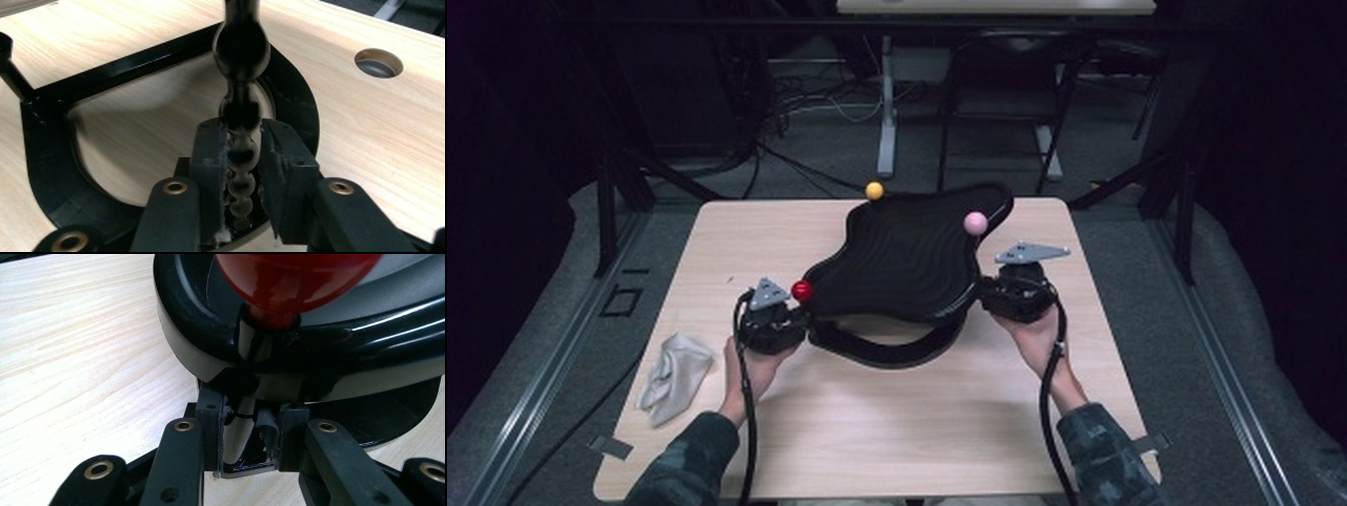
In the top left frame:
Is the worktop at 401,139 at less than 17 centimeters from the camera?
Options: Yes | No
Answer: No
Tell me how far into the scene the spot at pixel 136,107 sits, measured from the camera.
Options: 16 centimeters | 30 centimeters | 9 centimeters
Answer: 30 centimeters
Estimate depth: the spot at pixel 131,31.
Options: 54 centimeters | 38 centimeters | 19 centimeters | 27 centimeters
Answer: 38 centimeters
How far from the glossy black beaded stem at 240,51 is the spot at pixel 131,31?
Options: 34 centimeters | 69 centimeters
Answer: 34 centimeters
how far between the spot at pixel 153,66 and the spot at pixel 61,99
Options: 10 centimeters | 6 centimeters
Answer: 10 centimeters
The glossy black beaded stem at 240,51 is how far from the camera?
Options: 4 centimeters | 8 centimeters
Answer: 8 centimeters
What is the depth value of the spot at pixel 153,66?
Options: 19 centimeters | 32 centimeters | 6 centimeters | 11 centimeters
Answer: 32 centimeters
